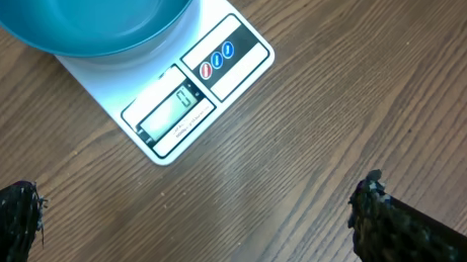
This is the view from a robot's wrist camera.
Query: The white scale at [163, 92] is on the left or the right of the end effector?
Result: left
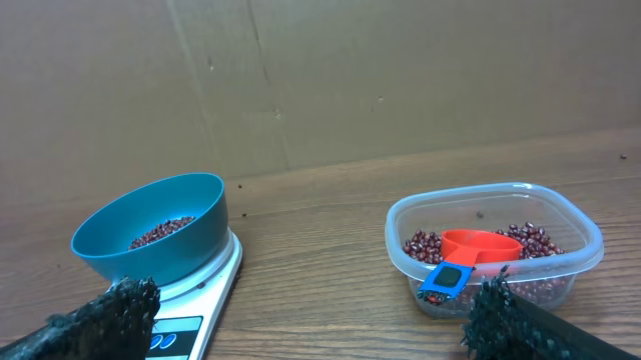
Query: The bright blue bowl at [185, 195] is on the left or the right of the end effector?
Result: left
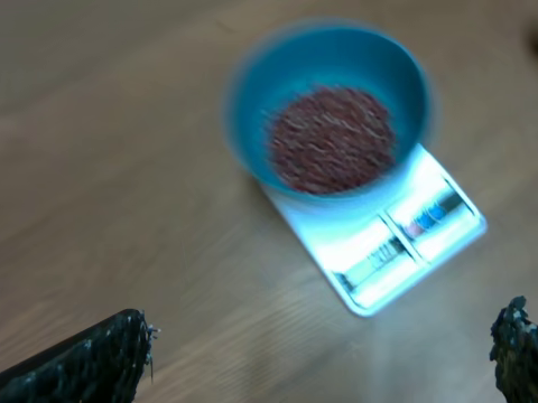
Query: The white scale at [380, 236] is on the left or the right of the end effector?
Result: right
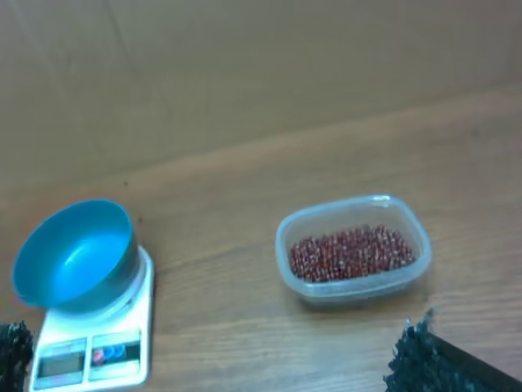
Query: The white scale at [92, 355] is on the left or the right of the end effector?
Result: left
